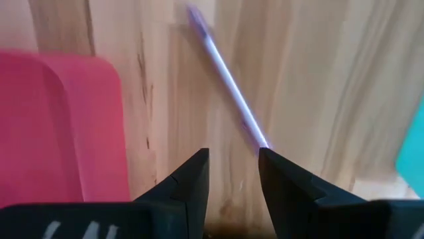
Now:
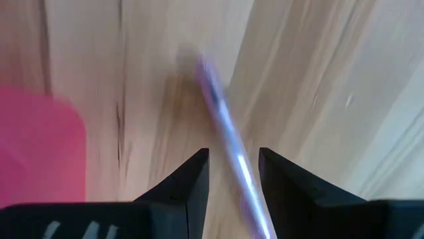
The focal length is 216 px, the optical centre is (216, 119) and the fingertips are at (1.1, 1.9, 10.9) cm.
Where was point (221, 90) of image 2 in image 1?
[207, 28]
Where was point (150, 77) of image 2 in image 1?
[158, 28]
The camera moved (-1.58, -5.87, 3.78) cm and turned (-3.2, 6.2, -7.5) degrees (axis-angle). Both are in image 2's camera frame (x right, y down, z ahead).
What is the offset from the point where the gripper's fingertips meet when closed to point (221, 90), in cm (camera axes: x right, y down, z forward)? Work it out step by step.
Same point in image 1: (207, 28)
Lens distortion: small
Without the rotation = (207, 28) rotated by (3.2, -6.2, 7.5) degrees = (196, 11)
Parallax in y = 11 - 90 = -79 px
Pixels from centre = 11 - 119 = -108 px
Depth = (focal length * move down - pixels from centre * move ahead) / parallax = (216 * (-5.87) - (-108) * 3.78) / (-79) = (-1267.92 - (-408.24)) / (-79) = -859.68 / (-79) = 10.9 cm
Right of the camera = (x - centre x) * depth / focal length = (221 - 216) * 10.9 / 216 = 0.3 cm
Down from the camera = (y - centre y) * depth / focal length = (90 - 119) * 10.9 / 216 = -1.5 cm
Offset = (right, down, depth) - fingertips = (0.3, -1.5, 10.9) - (1.1, 1.9, 10.9) = (-0.8, -3.4, 0.0) cm
Would the fingertips close on that exact spot? no
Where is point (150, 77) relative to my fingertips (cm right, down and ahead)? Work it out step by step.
Same point in image 1: (158, 28)
Lens distortion: small
Without the rotation = (158, 28) rotated by (3.2, -6.2, 7.5) degrees = (144, 1)
Parallax in y = 1 - 77 = -76 px
Pixels from centre = 1 - 119 = -118 px
Depth = (focal length * move down - pixels from centre * move ahead) / parallax = (216 * (-5.87) - (-118) * 3.78) / (-76) = (-1267.92 - (-446.04)) / (-76) = -821.88 / (-76) = 10.8 cm
Right of the camera = (x - centre x) * depth / focal length = (150 - 216) * 10.8 / 216 = -3.3 cm
Down from the camera = (y - centre y) * depth / focal length = (77 - 119) * 10.8 / 216 = -2.1 cm
Offset = (right, down, depth) - fingertips = (-3.3, -2.1, 10.8) - (1.1, 1.9, 10.9) = (-4.4, -4.0, -0.1) cm
Would the fingertips close on that exact spot? no
